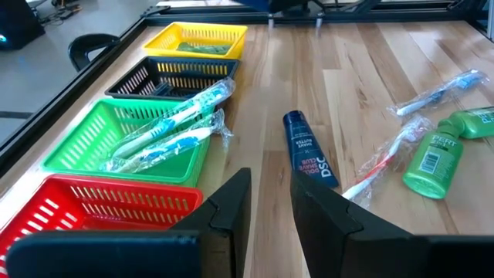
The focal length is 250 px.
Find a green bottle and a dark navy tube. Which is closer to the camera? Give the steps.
Green bottle: at (428, 176), depth: about 23.9 cm
Dark navy tube: at (309, 161), depth: about 27.6 cm
Compare the depths: 23.9 < 27.6
Closer to the camera: green bottle
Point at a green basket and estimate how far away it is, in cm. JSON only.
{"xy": [117, 116], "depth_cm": 31.3}
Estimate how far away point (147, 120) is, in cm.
31.5
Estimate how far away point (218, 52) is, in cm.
44.4
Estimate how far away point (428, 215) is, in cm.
23.6
